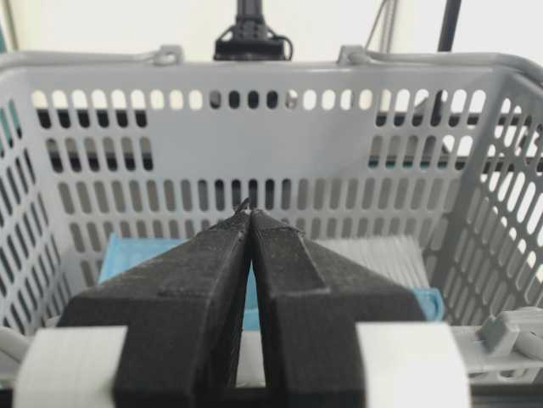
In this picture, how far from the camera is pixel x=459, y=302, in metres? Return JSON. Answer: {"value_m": 0.513}
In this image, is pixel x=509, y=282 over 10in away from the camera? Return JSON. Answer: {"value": true}
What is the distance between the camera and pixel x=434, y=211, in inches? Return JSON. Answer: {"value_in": 21.0}
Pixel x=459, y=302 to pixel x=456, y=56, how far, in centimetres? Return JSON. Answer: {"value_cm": 22.9}
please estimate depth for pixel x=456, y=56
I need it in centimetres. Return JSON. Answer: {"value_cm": 43.4}
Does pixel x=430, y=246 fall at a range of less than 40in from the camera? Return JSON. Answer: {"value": true}
